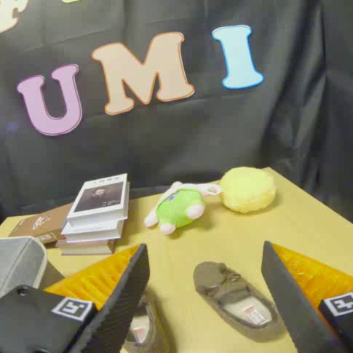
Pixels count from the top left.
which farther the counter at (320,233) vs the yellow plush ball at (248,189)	the yellow plush ball
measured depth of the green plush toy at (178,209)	628 millimeters
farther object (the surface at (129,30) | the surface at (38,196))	the surface at (38,196)
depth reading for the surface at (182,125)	988 millimeters
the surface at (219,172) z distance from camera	1029 millimeters
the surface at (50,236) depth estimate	631 millimeters
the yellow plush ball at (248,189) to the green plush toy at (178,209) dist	199 millimeters
